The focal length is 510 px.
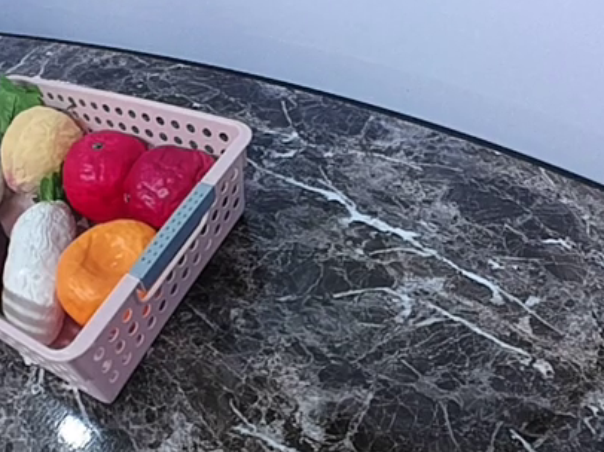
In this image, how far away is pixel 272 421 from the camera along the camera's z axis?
29.9cm

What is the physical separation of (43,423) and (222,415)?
0.125m

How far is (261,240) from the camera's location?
15.66 inches

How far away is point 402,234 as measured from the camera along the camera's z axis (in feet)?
1.310

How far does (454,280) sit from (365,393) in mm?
115

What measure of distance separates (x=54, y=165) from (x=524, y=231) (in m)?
0.400

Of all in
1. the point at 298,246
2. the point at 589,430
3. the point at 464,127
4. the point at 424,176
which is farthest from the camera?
the point at 464,127

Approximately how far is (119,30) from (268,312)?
491mm

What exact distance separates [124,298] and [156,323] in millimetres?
72

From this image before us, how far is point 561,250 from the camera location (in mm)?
388

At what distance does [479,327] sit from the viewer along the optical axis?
0.341m

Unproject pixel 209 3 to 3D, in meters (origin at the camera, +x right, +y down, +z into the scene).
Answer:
(-0.108, -0.260, 0.550)

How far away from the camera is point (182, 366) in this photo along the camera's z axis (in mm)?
325

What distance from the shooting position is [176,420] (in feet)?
0.980

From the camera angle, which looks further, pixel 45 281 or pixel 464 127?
pixel 464 127

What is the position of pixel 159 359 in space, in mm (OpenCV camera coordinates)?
(-97, 89, 328)

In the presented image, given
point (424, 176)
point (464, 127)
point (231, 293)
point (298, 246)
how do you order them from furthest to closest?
1. point (464, 127)
2. point (424, 176)
3. point (298, 246)
4. point (231, 293)

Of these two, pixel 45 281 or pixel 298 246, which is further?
pixel 298 246

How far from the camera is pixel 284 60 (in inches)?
22.04

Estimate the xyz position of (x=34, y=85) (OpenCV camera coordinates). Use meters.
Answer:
(-0.249, -0.136, 0.423)

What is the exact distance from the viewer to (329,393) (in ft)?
1.021

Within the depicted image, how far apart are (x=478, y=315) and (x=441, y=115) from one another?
0.248m
